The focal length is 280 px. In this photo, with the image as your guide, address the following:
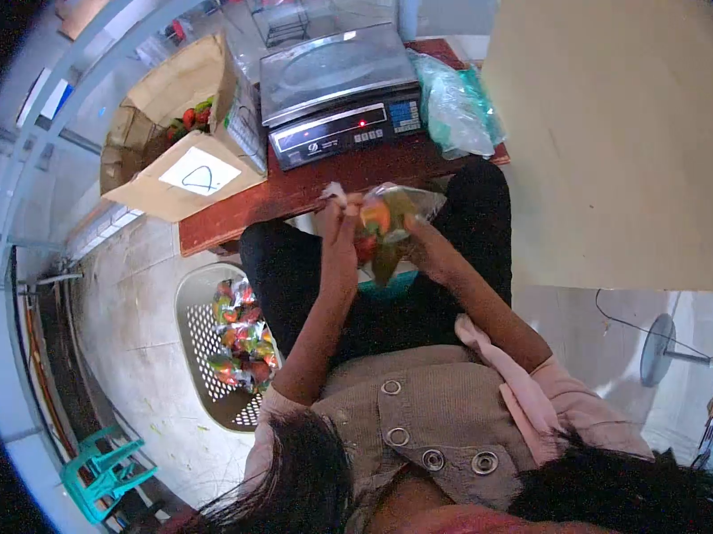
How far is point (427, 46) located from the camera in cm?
53.8

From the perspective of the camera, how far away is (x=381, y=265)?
399 millimetres

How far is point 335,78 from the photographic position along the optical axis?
1.617ft

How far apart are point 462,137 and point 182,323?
2.842 ft

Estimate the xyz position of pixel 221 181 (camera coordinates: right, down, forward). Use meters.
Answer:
(-0.290, -0.177, 0.509)

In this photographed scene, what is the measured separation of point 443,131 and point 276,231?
1.376ft

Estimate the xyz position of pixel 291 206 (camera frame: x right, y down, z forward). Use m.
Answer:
(-0.145, -0.134, 0.587)

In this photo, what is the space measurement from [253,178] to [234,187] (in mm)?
64

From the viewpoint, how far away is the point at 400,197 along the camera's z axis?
14.63 inches

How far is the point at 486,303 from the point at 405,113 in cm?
42.2

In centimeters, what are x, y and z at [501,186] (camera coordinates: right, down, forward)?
(28.3, -15.9, 47.0)

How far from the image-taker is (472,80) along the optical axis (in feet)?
1.718

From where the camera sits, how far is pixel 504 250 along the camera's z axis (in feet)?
1.520

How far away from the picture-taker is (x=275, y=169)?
23.37 inches

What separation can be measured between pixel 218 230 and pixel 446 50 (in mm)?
773

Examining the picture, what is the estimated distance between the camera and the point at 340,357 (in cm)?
33.6

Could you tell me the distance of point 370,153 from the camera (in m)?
0.553

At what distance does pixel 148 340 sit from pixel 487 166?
166.0cm
